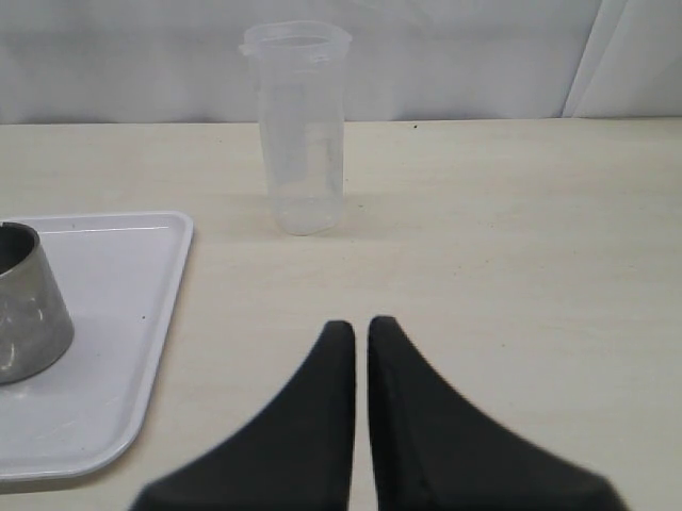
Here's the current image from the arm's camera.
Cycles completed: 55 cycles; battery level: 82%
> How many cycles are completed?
55 cycles have been completed.
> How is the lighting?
Bright and fairly even
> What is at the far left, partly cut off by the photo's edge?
A grey metallic cup on a tray
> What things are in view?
A clear plastic container, a metallic cup on a white tray, a light wood-toned table, a pale curtain-like backdrop and two dark gripper fingers.
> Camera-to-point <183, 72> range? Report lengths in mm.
687 millimeters
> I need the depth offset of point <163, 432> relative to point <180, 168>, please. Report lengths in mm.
-289 millimeters
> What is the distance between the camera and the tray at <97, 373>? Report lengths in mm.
361 millimeters
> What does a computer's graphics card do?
It processes and renders images for display on a screen.
